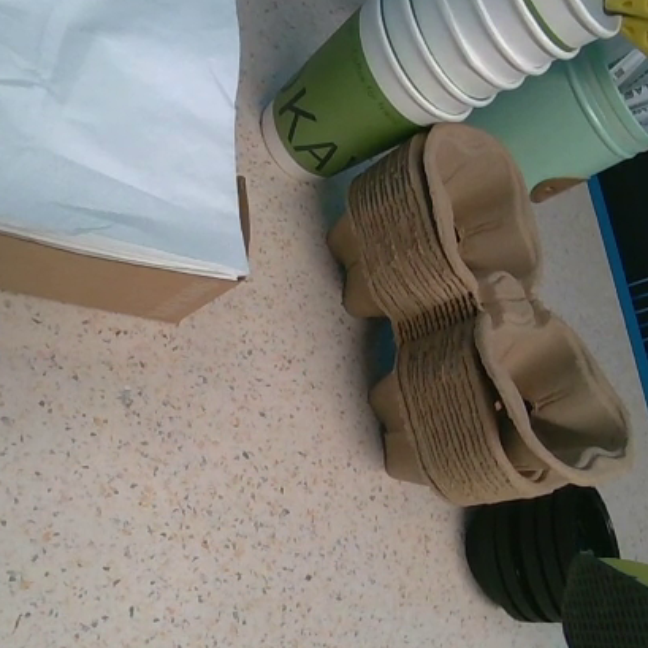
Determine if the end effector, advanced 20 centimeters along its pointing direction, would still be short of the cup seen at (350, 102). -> yes
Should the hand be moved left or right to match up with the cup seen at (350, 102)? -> My answer: right.
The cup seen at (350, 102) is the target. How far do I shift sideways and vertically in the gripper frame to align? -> You'd move 4.5 centimeters to the right and 4.6 centimeters up.
